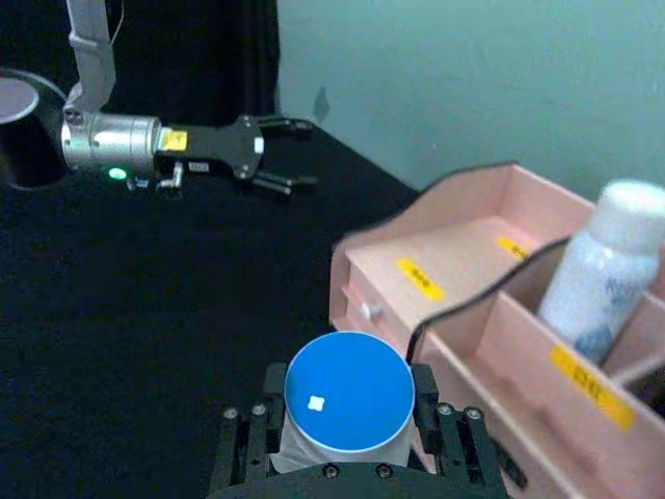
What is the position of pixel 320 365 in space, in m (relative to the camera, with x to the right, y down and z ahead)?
(-0.004, 0.043, 0.153)

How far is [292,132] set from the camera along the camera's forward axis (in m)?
0.425

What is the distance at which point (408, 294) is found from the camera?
30.2cm

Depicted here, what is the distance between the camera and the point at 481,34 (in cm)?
46.6

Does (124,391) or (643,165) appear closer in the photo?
(124,391)

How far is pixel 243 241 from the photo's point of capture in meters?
0.498

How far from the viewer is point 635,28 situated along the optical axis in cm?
33.6

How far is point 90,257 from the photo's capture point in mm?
457

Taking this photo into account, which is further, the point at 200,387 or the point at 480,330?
the point at 200,387

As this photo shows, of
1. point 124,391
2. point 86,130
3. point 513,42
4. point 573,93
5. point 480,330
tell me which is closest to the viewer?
point 480,330

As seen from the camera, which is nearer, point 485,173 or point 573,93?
point 485,173

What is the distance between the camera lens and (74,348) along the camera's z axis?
0.349m

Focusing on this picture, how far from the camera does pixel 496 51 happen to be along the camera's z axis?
455mm

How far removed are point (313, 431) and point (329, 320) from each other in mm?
248

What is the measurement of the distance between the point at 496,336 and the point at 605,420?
79mm

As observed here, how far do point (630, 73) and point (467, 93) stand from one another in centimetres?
18.6

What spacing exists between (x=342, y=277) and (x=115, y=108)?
29.56 inches

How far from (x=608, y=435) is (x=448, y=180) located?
214 millimetres

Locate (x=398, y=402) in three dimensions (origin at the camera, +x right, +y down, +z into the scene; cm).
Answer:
(2.4, 5.4, 14.3)

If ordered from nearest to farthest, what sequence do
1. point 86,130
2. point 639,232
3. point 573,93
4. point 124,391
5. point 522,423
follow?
point 639,232
point 522,423
point 124,391
point 86,130
point 573,93

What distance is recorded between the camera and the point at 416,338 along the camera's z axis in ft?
0.859

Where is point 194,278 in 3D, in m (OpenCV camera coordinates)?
(-0.144, 0.030, 0.436)

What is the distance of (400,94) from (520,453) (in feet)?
1.749
